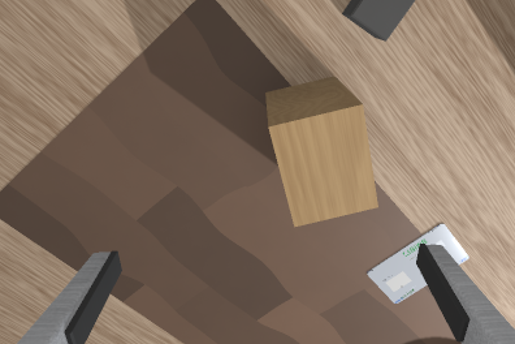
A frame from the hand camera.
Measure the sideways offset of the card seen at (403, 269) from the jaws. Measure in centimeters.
right 12.5 cm

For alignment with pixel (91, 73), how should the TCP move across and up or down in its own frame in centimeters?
left 12.7 cm and up 2.8 cm

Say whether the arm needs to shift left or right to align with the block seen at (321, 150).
right

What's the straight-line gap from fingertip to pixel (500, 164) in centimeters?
26.2 cm

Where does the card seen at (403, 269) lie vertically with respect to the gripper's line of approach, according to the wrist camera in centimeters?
down 16.4 cm

